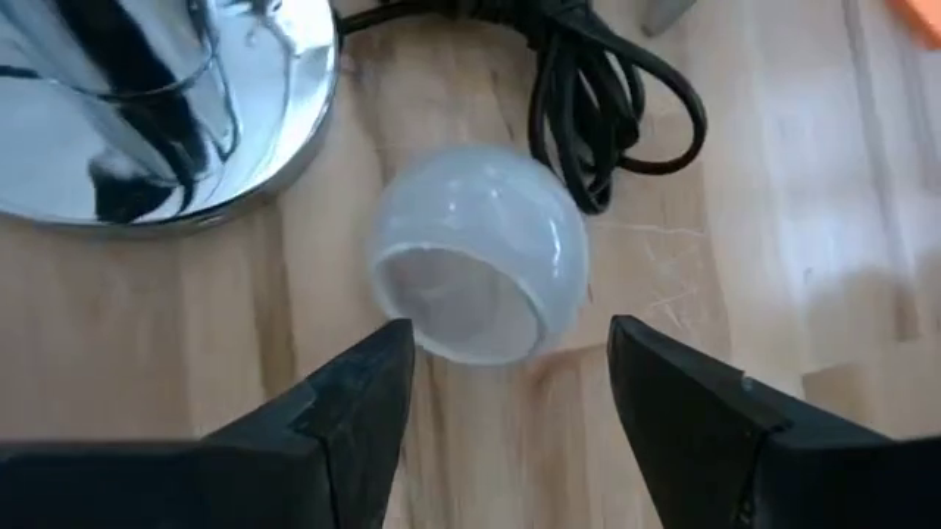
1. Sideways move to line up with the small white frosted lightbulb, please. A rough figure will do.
1 cm left
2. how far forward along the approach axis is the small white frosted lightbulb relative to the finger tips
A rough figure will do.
1 cm
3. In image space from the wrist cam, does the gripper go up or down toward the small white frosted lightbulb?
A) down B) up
B
